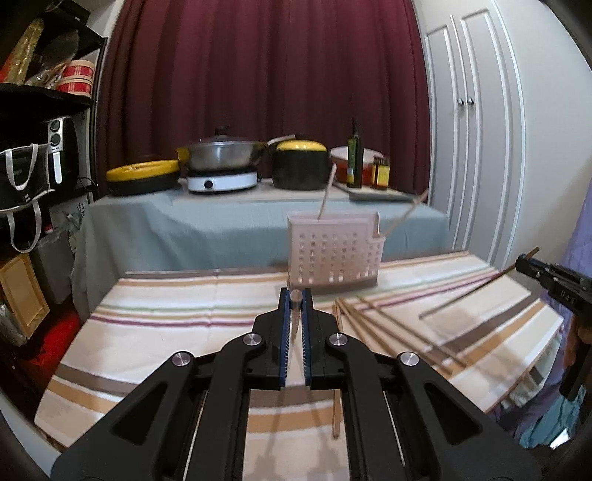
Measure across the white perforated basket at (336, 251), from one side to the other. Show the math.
True size ≈ 14.8 cm
Edge pixels: (336, 212), (337, 289)
Size in pixels = √((337 - 336)² + (289 - 212)²) = 77 px
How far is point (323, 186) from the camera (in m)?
0.808
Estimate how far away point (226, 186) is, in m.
0.669
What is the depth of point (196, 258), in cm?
59.7
